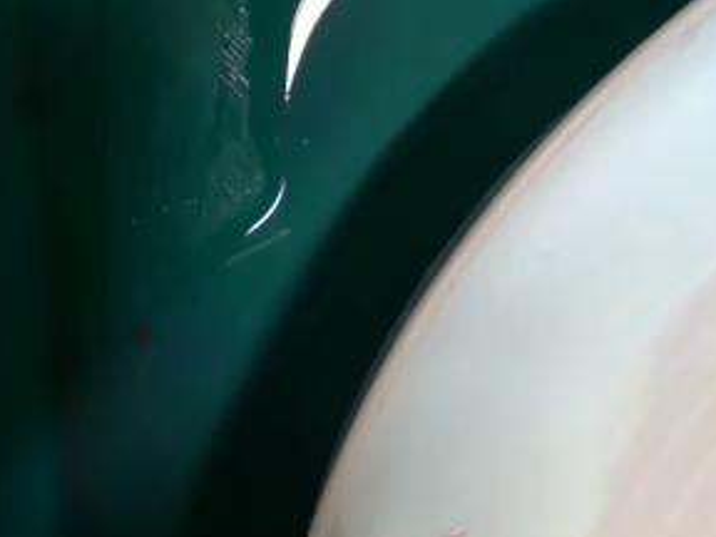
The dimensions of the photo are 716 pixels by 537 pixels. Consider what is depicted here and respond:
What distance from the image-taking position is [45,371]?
3.24 inches

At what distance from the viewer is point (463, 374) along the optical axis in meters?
0.093

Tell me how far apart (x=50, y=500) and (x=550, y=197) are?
6.5 cm

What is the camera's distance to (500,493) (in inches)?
3.88

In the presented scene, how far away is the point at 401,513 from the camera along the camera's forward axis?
96 millimetres

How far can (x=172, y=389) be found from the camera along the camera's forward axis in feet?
0.283

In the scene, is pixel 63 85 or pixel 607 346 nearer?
pixel 63 85

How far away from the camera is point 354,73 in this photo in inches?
3.27

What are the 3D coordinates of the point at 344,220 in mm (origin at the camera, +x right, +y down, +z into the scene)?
(-2, -5, 87)

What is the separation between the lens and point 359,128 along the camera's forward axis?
8.5 centimetres

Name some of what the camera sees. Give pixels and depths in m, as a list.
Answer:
- wet tray (45, 252): 0.080 m

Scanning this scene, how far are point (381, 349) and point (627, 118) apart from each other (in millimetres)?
37

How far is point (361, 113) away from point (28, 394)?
0.150 ft

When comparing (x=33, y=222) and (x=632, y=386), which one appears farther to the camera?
(x=632, y=386)

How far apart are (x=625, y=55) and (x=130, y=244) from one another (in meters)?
0.056

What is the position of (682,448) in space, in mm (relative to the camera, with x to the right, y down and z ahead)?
(41, 23, 105)

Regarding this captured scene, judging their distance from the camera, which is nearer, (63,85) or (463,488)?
(63,85)

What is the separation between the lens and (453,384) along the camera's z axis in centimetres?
9.3
